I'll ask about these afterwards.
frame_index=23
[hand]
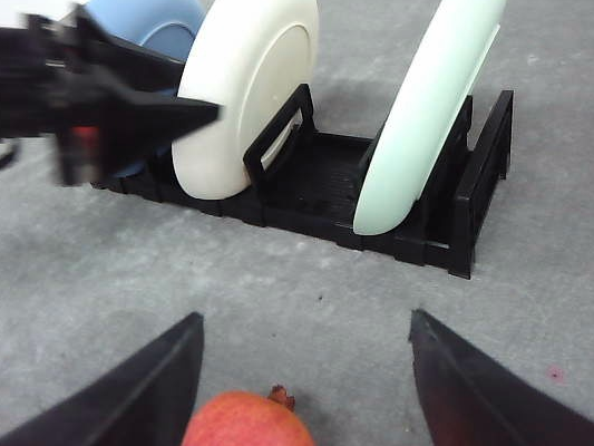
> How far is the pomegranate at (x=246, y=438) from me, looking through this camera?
about 24.1cm
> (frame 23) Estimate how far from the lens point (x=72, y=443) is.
about 7.3cm
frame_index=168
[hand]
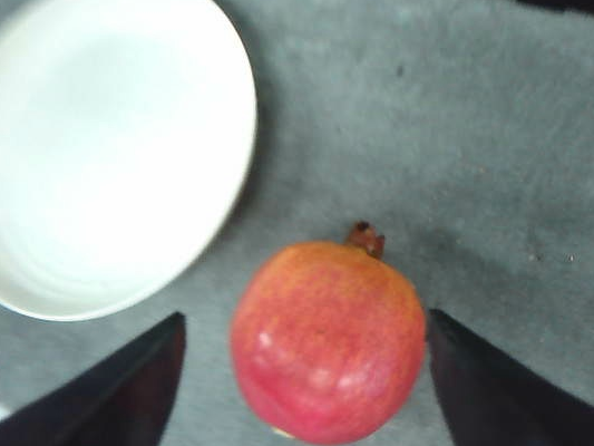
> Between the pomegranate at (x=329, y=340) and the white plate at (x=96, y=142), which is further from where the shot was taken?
the white plate
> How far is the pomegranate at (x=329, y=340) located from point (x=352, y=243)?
about 5.0cm
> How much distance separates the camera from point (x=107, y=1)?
about 29.6cm
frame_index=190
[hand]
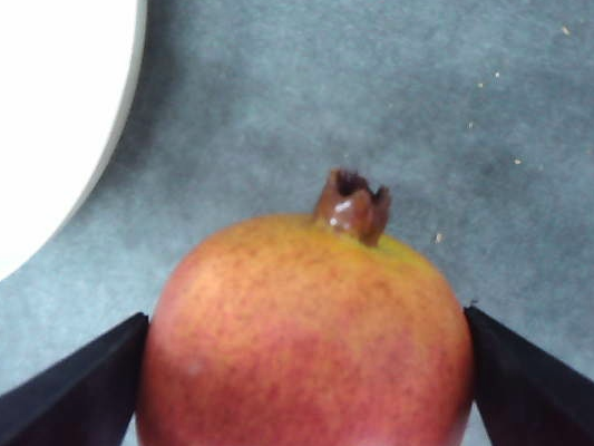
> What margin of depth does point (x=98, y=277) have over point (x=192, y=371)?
about 8.0cm
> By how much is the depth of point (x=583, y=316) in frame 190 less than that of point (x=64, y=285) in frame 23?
30.4cm
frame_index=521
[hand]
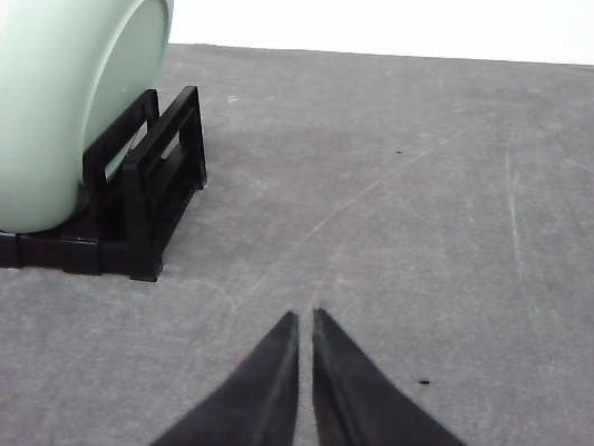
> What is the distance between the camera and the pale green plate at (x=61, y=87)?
about 22.0cm
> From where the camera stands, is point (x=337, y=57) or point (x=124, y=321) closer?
point (x=124, y=321)
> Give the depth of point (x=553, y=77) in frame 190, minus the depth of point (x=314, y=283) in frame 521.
-17.0cm
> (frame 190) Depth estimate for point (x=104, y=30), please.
about 14.6cm
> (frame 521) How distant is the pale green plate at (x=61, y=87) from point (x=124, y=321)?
about 12.4cm
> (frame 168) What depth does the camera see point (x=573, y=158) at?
about 22.3cm
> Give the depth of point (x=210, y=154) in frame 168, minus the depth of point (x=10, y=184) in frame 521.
3.8cm
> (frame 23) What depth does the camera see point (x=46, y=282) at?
about 45.3cm
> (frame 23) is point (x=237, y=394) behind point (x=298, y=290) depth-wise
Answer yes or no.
no
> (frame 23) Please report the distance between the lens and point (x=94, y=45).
about 35.3cm
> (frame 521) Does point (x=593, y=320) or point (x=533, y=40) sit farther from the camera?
point (x=533, y=40)
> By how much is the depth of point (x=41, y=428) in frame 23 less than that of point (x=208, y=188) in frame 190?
8.1cm
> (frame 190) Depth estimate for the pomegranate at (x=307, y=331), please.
about 8.9cm
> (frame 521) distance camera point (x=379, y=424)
about 7.6cm
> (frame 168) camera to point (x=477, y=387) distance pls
about 9.5cm
